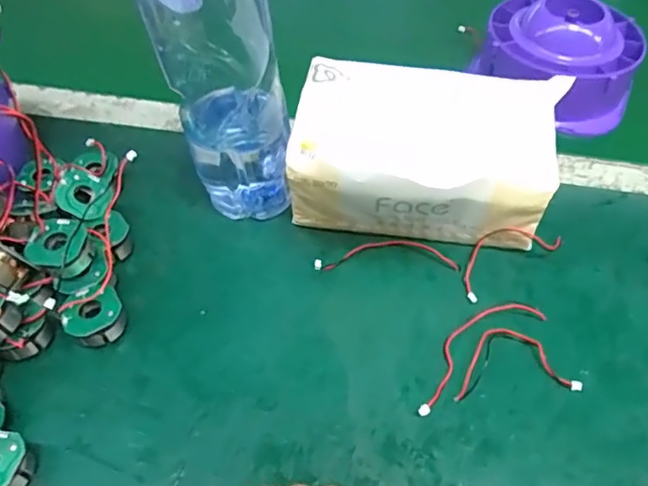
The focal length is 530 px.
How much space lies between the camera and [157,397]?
0.972ft

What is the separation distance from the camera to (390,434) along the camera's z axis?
277 millimetres

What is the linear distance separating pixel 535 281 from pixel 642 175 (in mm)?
143

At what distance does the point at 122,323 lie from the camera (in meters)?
0.314

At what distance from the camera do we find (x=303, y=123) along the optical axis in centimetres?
31.6

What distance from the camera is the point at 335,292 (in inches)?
13.13

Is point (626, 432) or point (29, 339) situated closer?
point (626, 432)

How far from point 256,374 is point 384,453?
8.3 centimetres

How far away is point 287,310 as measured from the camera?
1.077 feet

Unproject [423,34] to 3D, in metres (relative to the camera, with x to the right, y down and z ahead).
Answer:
(0.145, -0.304, 0.771)

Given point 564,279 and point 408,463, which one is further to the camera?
point 564,279

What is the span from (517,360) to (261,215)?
191mm

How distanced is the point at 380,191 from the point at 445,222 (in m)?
0.051

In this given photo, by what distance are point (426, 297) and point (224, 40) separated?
19.5 cm

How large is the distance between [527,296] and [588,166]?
13.9cm

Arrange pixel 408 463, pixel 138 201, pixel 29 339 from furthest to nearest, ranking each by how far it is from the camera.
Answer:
1. pixel 138 201
2. pixel 29 339
3. pixel 408 463

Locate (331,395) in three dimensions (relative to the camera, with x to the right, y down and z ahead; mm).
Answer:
(4, 83, 291)

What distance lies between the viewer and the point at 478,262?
1.124 ft

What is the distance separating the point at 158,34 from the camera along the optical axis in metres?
0.289

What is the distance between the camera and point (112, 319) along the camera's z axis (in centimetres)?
30.5

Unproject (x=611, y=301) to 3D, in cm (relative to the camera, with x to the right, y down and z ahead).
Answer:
(18.0, 3.6, 32.2)

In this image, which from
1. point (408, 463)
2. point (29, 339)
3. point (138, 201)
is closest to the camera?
point (408, 463)

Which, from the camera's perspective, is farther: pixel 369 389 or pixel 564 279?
pixel 564 279
